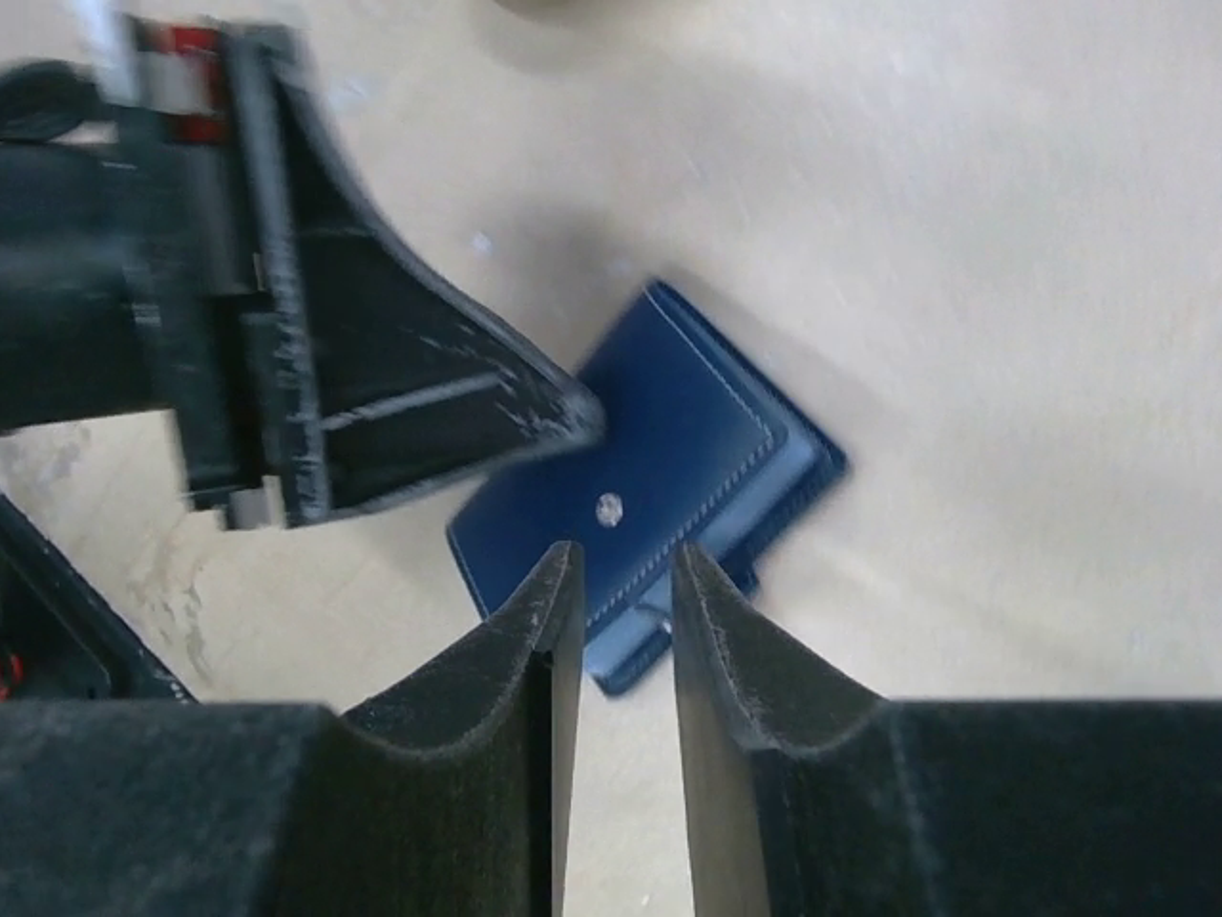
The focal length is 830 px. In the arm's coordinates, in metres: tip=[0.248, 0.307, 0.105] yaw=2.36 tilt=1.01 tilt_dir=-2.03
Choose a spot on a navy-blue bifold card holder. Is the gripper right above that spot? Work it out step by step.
Navy-blue bifold card holder: pixel (716, 463)
Spot straight below the gripper: (769, 537)
Error right in the picture ≈ -0.011 m
Error up in the picture ≈ 0.021 m
Picture right, in the arm's axes = (cos(yaw), sin(yaw)) = (cos(2.36), sin(2.36)) = (-0.710, 0.704)
Picture up, in the arm's axes = (-sin(yaw), cos(yaw)) = (-0.704, -0.710)
Move = error right × picture right + error up × picture up = -0.011 × (-0.710, 0.704) + 0.021 × (-0.704, -0.710) = (-0.007, -0.023) m
Goal = tip + move = (0.248, 0.307) + (-0.007, -0.023) = (0.241, 0.284) m
Distance to move = √((-0.007)² + (-0.023)²) = 0.024 m
Lined up (within 0.02 m)? 0.024 ≥ 0.02, so no
